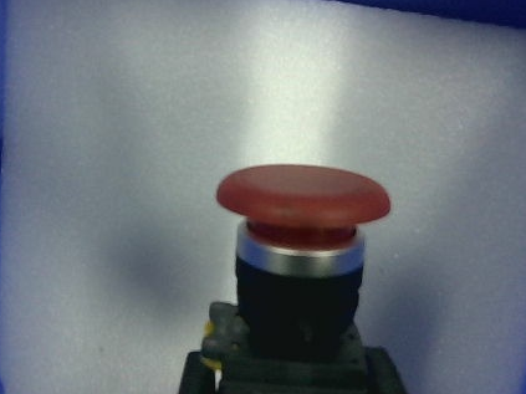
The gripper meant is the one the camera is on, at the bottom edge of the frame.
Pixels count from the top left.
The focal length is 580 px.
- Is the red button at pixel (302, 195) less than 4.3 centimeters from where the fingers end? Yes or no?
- No.
